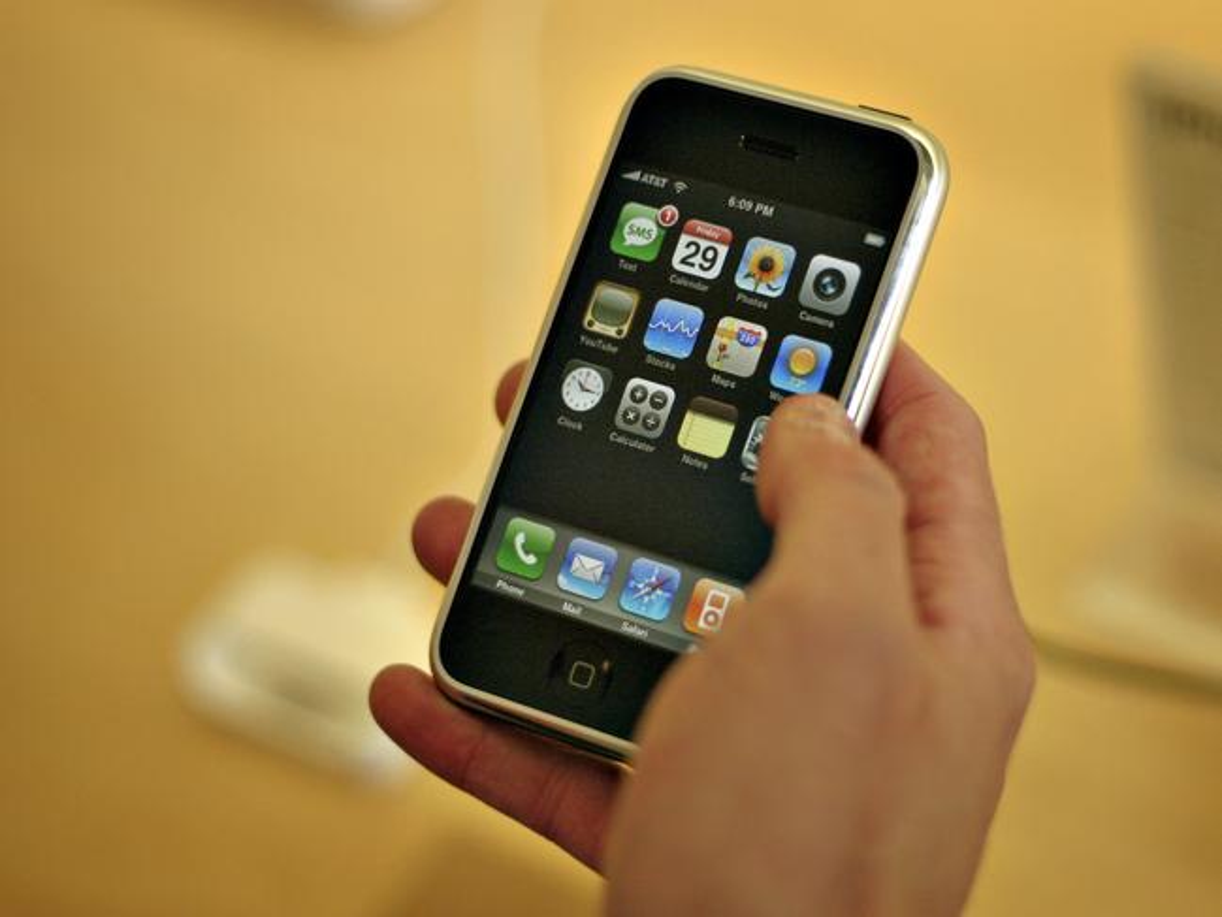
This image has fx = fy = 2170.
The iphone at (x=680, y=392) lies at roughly 35.9 centimetres from the camera.
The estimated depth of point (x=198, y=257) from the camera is 52.6 centimetres.
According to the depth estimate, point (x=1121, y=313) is 51.6 centimetres from the camera.
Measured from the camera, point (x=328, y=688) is 44.1 centimetres away.
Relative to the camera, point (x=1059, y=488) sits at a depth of 48.2 centimetres.
